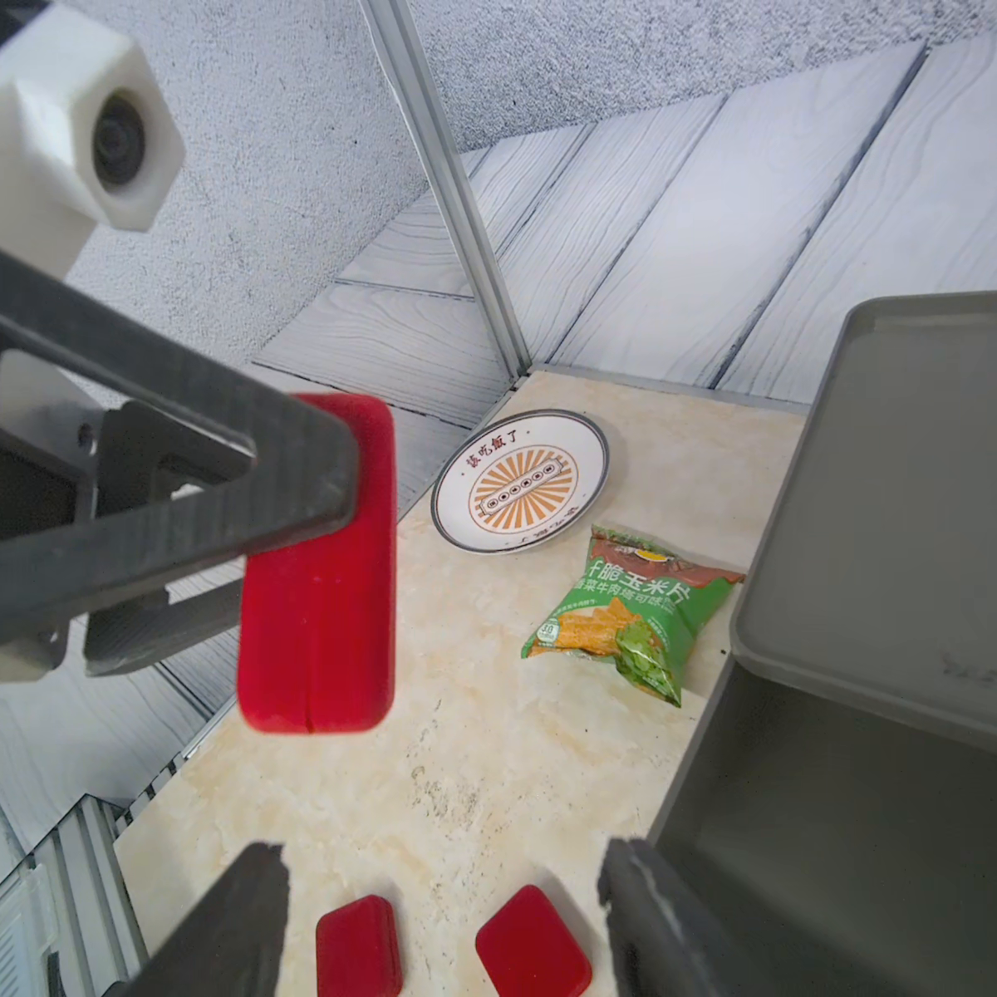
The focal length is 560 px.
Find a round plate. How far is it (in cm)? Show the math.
Pixel: (524, 479)
Edges: (435, 524), (605, 438)
Size in pixels = sqrt((605 - 435)^2 + (524 - 438)^2) = 191 px
True size: about 19.9 cm
Depth = focal length * true size / size in pixels = 560 * 19.9 / 191 = 58.3 cm
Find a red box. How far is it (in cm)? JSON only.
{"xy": [358, 943], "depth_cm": 37.8}
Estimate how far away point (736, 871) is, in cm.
20.9
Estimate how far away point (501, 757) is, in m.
0.437
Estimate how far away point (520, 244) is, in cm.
66.9
